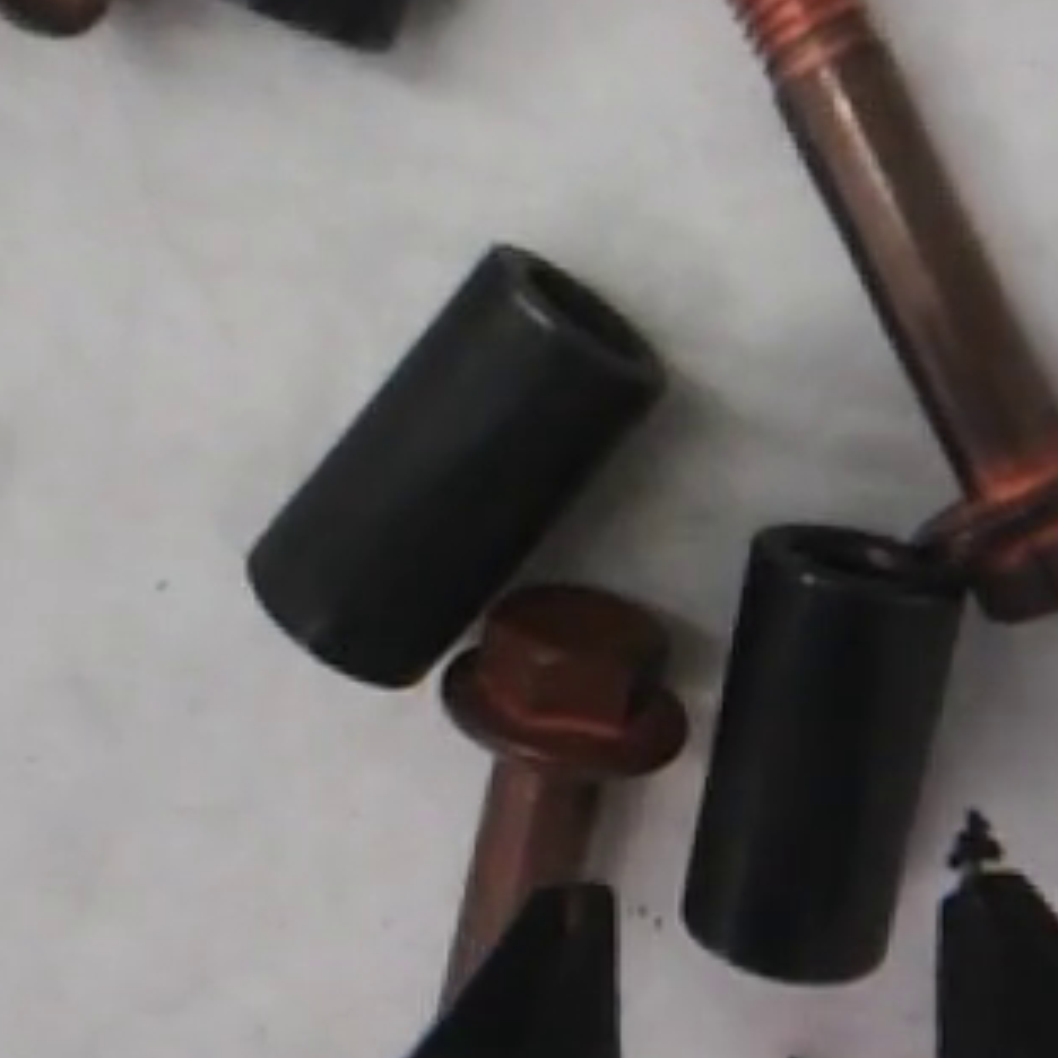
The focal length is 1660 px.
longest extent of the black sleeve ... 36 millimeters.
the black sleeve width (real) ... 17 millimeters.
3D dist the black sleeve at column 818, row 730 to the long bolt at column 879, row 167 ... 43 millimeters.
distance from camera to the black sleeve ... 129 millimeters.
